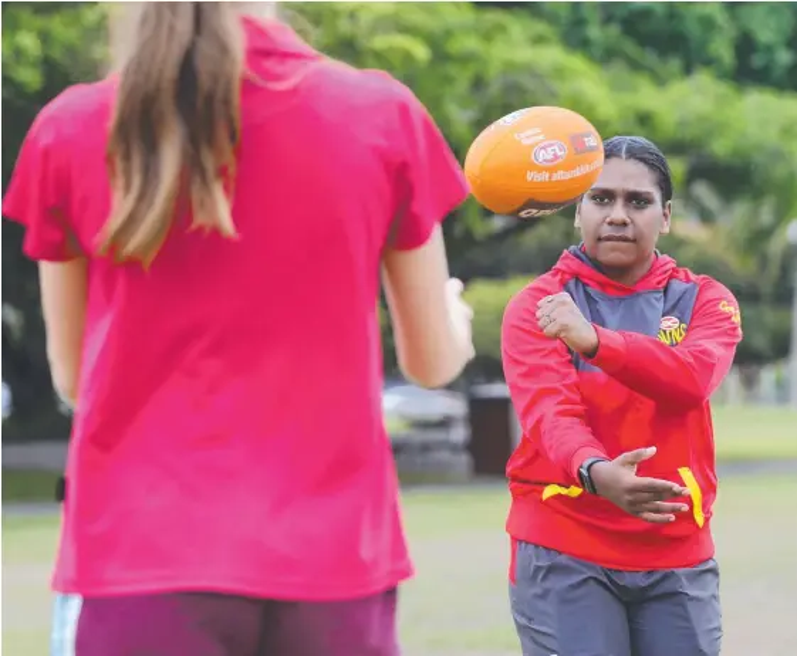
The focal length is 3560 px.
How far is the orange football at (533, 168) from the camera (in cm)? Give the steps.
Endpoints: (464, 161), (603, 161)
True span ≈ 35.4 cm
Span in the image = 603 - 464 = 139 px
Depth = focal length × true span / span in the image = 3560 × 35.4 / 139 = 906.6 cm
